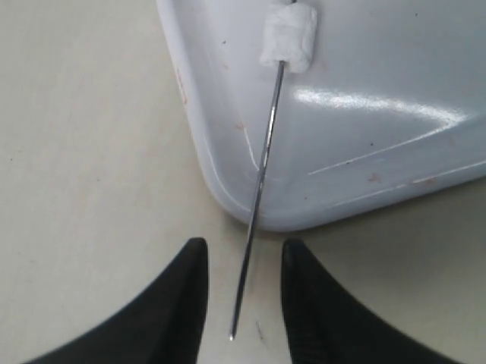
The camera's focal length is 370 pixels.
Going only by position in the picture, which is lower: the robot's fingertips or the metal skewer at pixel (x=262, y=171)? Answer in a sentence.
In the picture, the robot's fingertips appear lower than the metal skewer at pixel (x=262, y=171).

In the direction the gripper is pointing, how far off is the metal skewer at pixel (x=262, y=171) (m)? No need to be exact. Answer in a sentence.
Counting only the direction the gripper points, the metal skewer at pixel (x=262, y=171) is ahead of the jaw tips by 0.04 m.

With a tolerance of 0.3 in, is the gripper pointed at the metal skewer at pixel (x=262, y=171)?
No.

